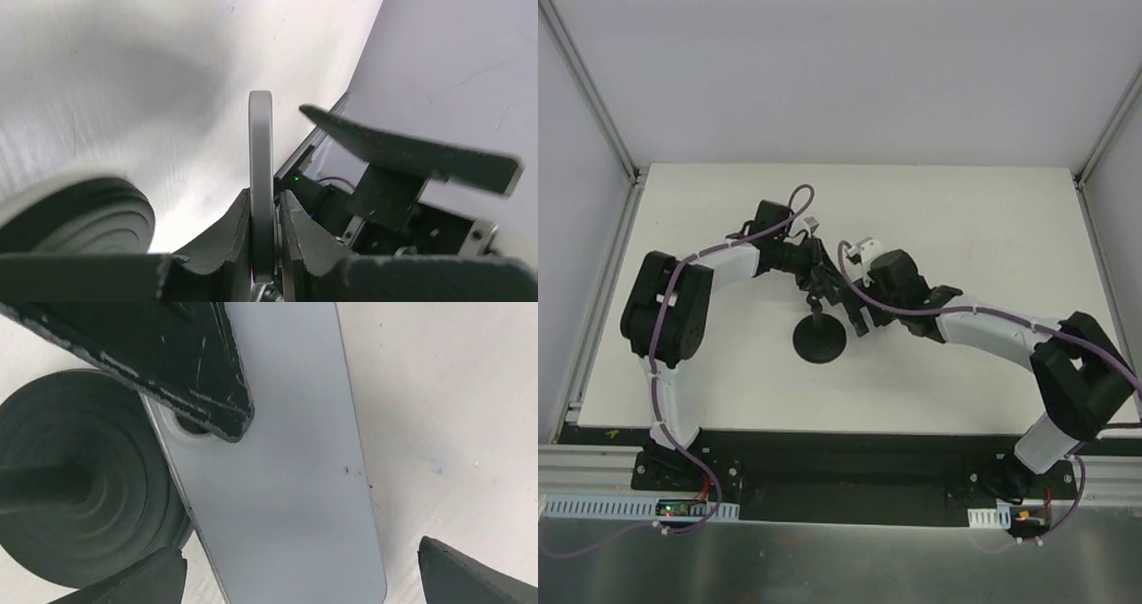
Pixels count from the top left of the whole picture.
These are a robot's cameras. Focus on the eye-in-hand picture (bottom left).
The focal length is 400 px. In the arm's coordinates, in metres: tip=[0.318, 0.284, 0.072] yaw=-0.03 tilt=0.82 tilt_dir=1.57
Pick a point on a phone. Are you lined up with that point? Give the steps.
Phone: pixel (285, 487)
Where the gripper would land if lowered vertically: (302, 546)
Error right in the picture ≈ -0.007 m
Error up in the picture ≈ 0.023 m
Picture right, in the arm's axes = (cos(yaw), sin(yaw)) = (cos(-0.03), sin(-0.03)) = (1.000, -0.030)
Picture up, in the arm's axes = (-sin(yaw), cos(yaw)) = (0.030, 1.000)
Move = error right * picture right + error up * picture up = -0.007 * (1.000, -0.030) + 0.023 * (0.030, 1.000) = (-0.006, 0.023) m
Goal = tip + move = (0.318, 0.284) + (-0.006, 0.023) = (0.312, 0.307) m
Length of the move = sqrt((-0.006)^2 + 0.023^2) = 0.024 m
Lined up (within 0.02 m)? 0.024 >= 0.02, so no
